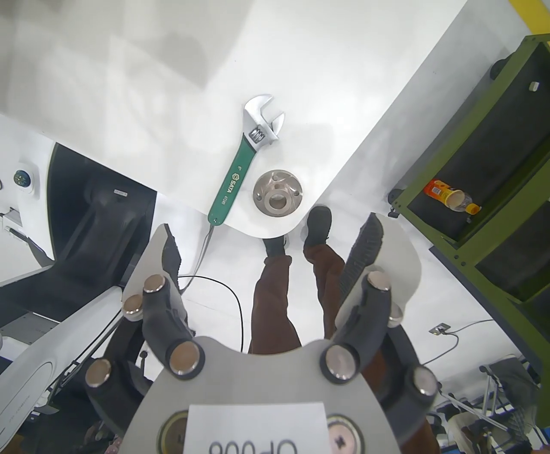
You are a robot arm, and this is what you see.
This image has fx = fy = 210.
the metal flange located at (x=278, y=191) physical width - 55 millimetres
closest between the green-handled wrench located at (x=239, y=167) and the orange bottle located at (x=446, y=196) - the green-handled wrench
